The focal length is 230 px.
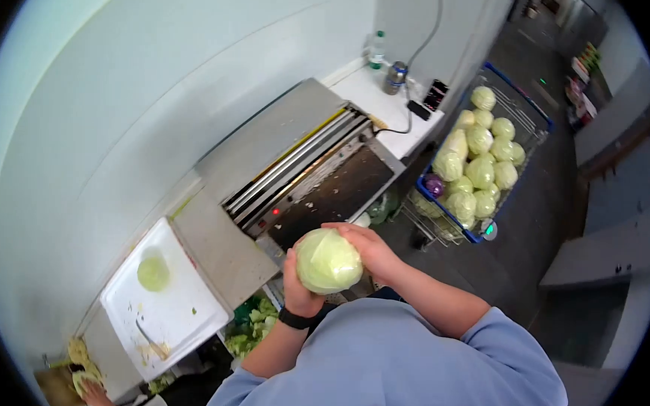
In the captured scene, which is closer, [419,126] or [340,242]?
[340,242]

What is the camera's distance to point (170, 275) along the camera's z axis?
0.64 meters

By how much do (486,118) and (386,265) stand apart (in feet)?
3.28

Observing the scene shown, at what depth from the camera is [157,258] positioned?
0.63 m

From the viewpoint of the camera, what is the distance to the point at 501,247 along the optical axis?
209.6 cm

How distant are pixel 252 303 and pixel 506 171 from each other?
141.1cm

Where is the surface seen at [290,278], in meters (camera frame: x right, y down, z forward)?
(-0.056, 0.122, 0.353)

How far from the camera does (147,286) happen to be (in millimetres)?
600

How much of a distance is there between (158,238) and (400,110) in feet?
3.50

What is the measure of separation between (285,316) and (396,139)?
28.95 inches

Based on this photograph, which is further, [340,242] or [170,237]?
[170,237]

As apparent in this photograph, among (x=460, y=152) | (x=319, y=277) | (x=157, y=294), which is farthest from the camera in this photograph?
(x=460, y=152)

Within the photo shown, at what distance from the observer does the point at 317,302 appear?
0.38 meters

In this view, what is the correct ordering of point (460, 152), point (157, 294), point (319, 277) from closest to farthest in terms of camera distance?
point (319, 277), point (157, 294), point (460, 152)

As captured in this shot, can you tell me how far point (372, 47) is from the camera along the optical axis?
803mm

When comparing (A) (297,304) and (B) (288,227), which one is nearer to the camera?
(A) (297,304)

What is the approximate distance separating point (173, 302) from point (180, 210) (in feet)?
1.11

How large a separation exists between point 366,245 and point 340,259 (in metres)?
0.05

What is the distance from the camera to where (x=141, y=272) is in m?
0.60

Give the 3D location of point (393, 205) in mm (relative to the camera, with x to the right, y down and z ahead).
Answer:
(423, 17, 1389)

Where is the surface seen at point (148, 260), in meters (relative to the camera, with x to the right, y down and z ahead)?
(-0.618, 0.210, 0.617)

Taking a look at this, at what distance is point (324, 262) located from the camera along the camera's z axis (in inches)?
12.91

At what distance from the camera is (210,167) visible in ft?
2.35
